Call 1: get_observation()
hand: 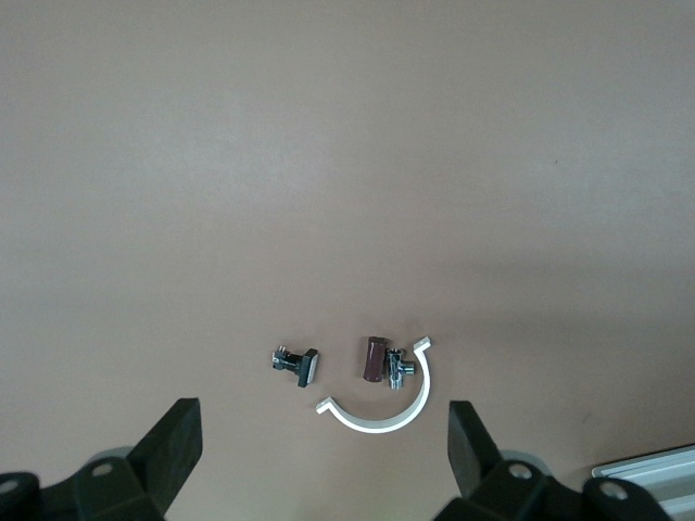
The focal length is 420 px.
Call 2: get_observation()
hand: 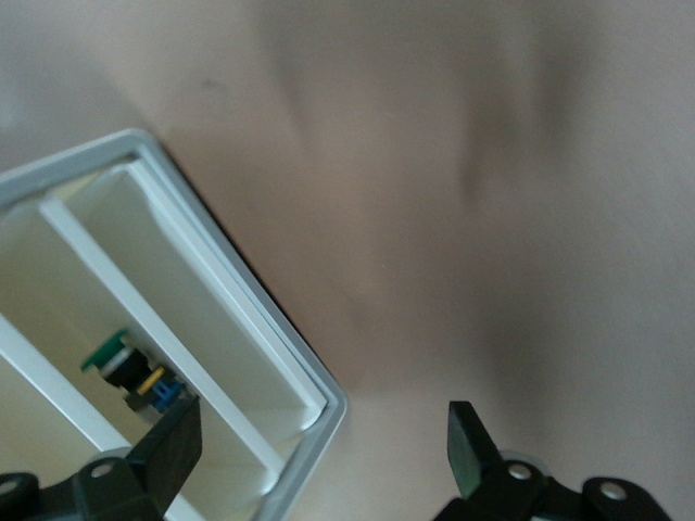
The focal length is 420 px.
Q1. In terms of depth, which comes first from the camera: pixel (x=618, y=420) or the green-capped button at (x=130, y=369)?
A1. Pixel (x=618, y=420)

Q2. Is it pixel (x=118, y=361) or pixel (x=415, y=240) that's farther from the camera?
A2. Pixel (x=118, y=361)

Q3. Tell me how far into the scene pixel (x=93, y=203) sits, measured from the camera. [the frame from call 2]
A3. 33.7 centimeters

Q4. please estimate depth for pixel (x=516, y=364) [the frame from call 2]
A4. 26.7 centimeters

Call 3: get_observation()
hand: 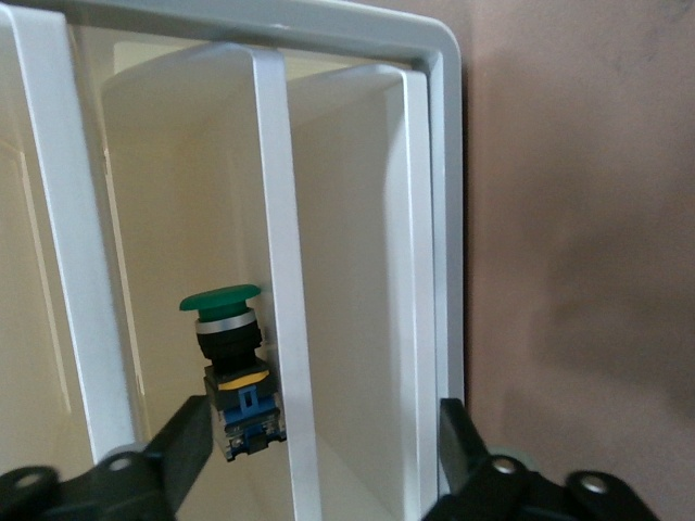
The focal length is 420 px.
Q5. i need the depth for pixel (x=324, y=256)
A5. 28.8 centimeters

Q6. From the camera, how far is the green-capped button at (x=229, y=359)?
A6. 20.1 centimeters

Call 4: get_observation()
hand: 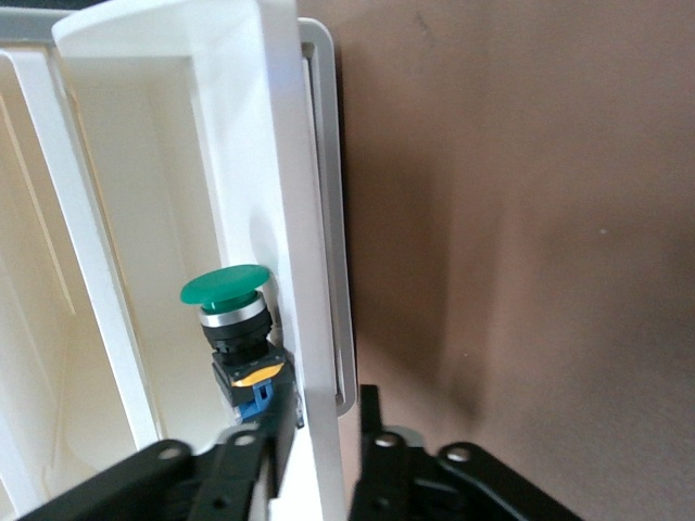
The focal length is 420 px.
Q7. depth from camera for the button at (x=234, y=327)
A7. 17.6 centimeters

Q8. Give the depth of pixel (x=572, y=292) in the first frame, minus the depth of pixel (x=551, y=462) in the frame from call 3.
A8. 42.7 centimeters

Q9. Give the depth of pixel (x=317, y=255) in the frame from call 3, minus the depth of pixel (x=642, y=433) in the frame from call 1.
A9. -33.5 centimeters

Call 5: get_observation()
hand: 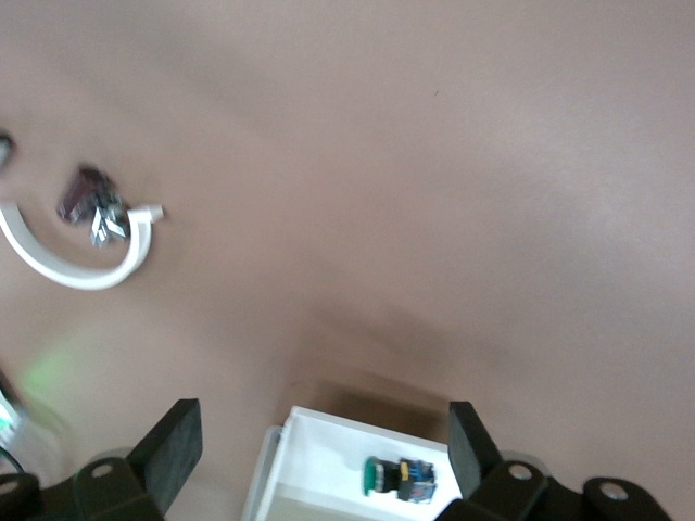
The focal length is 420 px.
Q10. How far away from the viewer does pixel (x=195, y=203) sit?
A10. 44.3 centimeters

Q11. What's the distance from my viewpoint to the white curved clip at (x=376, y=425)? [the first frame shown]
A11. 63.6 centimeters

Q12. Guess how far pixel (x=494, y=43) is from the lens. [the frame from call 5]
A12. 35.6 centimeters

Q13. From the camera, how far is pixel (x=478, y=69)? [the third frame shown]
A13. 18.5 centimeters

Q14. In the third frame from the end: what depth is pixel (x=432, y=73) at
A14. 18.5 centimeters

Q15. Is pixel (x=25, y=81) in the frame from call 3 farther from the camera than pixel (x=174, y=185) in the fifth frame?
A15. No

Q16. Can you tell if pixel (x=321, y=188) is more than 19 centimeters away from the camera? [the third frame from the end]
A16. Yes

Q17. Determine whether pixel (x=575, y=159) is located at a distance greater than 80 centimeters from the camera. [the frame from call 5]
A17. No

